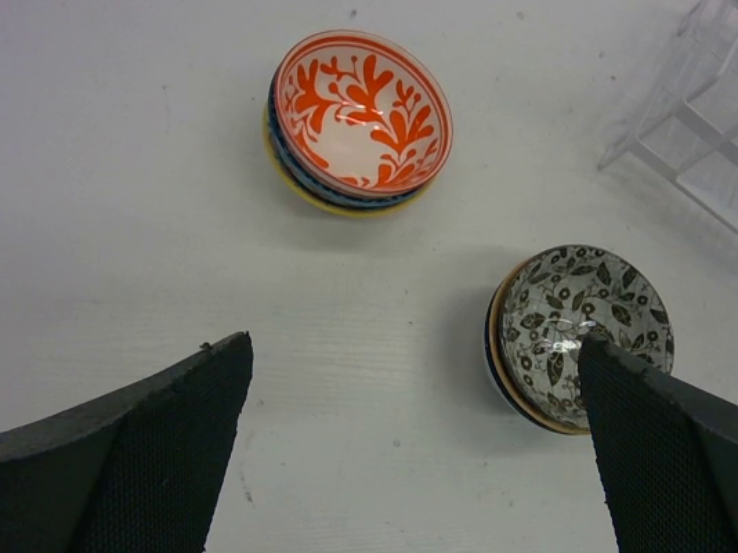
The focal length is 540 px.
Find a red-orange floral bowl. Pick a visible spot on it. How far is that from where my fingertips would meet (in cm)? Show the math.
Where the fingertips would meet: pixel (408, 370), depth ≈ 14.8 cm
Red-orange floral bowl: pixel (364, 114), depth ≈ 38.2 cm
Ahead = object depth - fingertip depth = 38.2 - 14.8 = 23.4 cm
Right of the fingertips ≈ -4.5 cm
Down from the fingertips ≈ -14.3 cm
Total distance = sqrt(ahead^2 + right^2 + down^2) = sqrt(23.4^2 + (-4.5)^2 + (-14.3)^2) = 27.8 cm
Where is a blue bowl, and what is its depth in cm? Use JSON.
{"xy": [324, 192], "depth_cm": 33.0}
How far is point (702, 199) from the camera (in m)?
0.445
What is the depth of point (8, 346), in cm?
30.7
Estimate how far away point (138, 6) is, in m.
0.391
